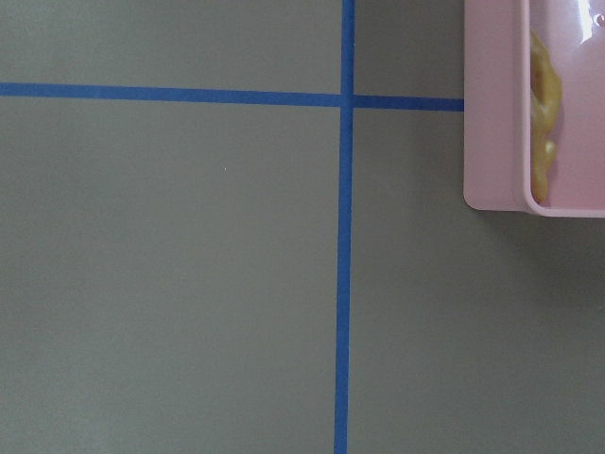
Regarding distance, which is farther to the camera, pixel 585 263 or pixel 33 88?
pixel 585 263

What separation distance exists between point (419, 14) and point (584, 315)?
270 millimetres

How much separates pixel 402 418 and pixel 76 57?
0.37 meters

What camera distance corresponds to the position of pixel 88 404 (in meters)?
0.33

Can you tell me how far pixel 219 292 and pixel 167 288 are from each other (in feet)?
0.13

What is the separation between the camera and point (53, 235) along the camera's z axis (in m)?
0.32

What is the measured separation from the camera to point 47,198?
324 millimetres

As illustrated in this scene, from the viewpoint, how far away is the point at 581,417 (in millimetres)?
347

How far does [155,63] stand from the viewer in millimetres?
329

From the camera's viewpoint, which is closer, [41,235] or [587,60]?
[41,235]

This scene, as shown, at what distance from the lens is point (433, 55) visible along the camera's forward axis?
34.1 centimetres

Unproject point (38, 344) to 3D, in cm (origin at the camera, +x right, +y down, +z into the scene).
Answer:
(-19.5, 8.5, 32.4)

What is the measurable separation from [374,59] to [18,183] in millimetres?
283

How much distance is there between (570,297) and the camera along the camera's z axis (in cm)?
34.7

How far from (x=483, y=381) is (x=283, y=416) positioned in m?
0.16

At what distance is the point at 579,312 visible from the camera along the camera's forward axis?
1.138 feet

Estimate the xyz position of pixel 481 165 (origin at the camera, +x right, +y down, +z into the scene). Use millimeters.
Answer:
(123, -44, 304)

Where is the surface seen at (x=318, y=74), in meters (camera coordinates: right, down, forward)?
(0.012, -0.119, 0.336)

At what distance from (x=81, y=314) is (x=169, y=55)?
20.4cm

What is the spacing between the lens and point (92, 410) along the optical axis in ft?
1.07
